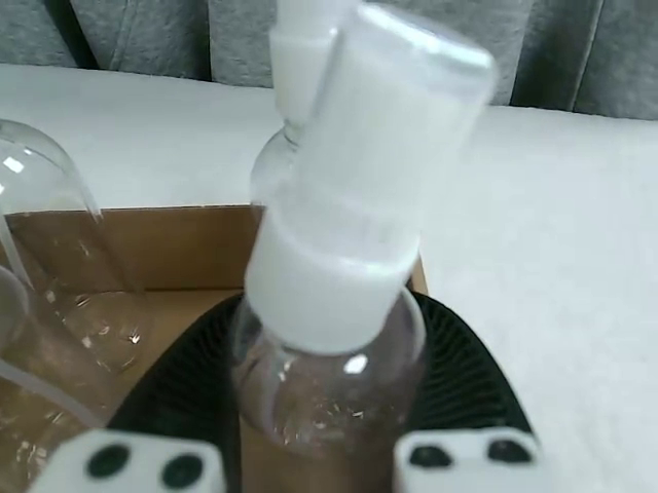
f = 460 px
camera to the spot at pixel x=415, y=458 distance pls 2.9 inches
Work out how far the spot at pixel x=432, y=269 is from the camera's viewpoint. 8.3 inches
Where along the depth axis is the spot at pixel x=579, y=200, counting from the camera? 9.4 inches
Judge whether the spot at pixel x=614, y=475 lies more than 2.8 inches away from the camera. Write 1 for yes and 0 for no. 1
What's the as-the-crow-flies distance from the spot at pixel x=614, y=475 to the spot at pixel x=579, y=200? 5.3 inches
